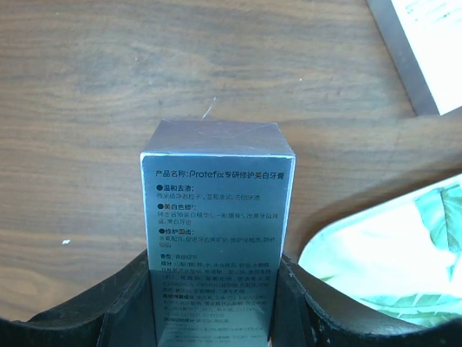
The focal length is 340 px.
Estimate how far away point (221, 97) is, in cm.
24.7
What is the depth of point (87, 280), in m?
0.31
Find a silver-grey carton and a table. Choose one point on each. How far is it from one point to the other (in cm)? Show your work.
Silver-grey carton: at (215, 193), depth ≈ 10.2 cm
Table: at (37, 127), depth ≈ 28.2 cm
Offset across the image ≈ 16.2 cm
Depth offset = 28.2 − 10.2 = 18.0 cm
Total distance = √(offset across the image² + depth offset²) = √(16.2² + 18.0²) = 24.2 cm
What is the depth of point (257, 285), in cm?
11.7
